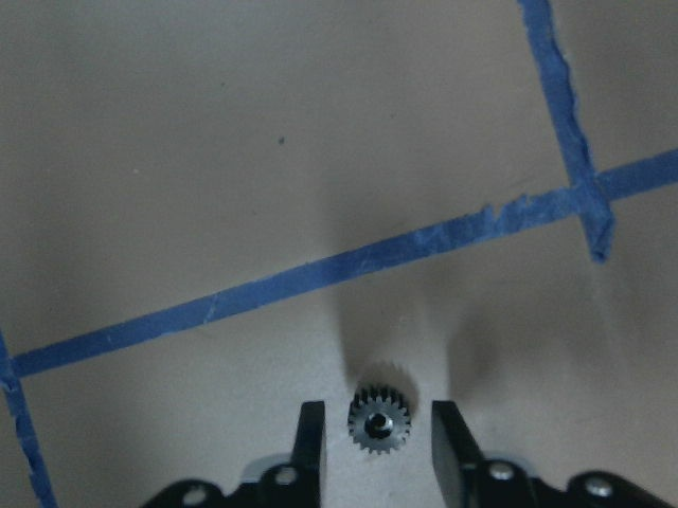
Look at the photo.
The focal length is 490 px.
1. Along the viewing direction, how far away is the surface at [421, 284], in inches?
6.8 in.
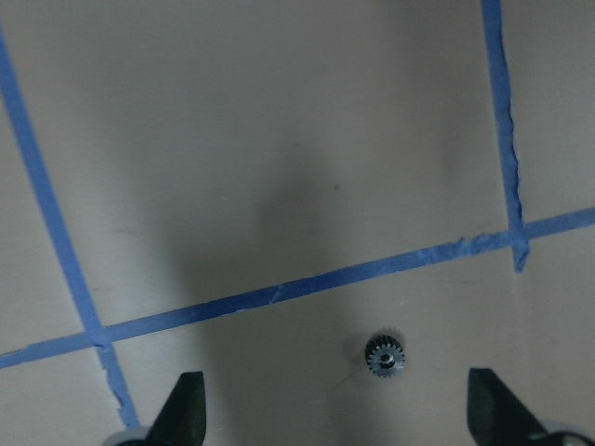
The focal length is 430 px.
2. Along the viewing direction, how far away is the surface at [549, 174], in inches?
9.2 in.
